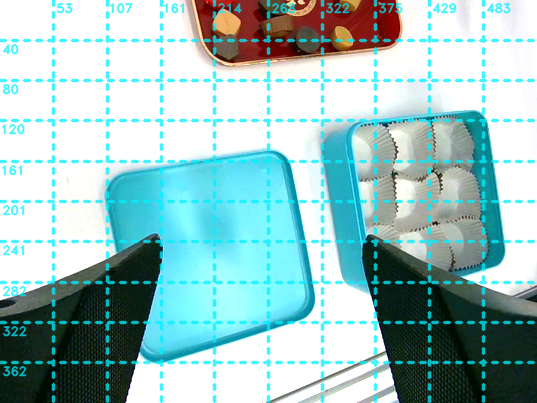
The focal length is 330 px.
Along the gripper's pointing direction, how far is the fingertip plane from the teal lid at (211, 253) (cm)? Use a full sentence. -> The gripper's remaining advance to be level with the teal lid at (211, 253) is 9.5 cm.
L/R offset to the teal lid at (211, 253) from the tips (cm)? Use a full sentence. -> The left-right offset of the teal lid at (211, 253) with respect to the end effector is 5.5 cm left.
